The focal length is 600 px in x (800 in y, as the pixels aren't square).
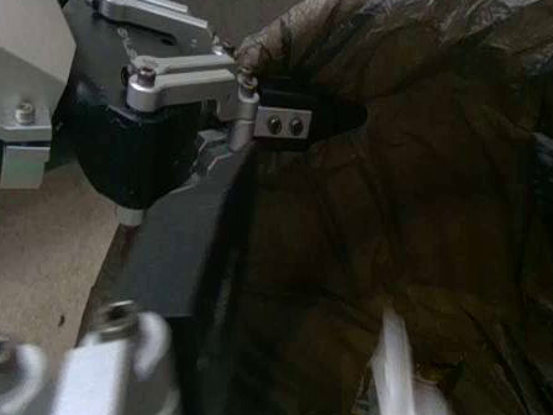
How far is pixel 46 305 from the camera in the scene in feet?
2.230

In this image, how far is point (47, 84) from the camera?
0.807 feet

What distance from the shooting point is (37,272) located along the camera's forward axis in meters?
0.701

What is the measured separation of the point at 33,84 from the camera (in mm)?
245
